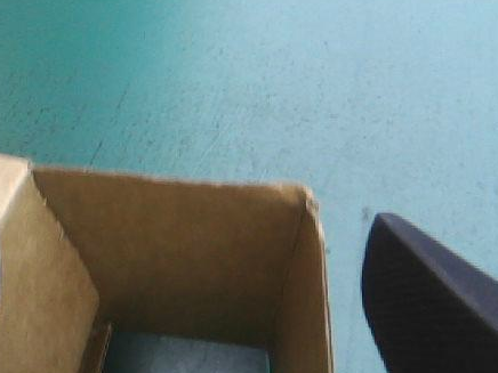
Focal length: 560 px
The side of the gripper that the box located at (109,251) is on is the left.
To be level with the box, the gripper must still advance 0.126 metres.
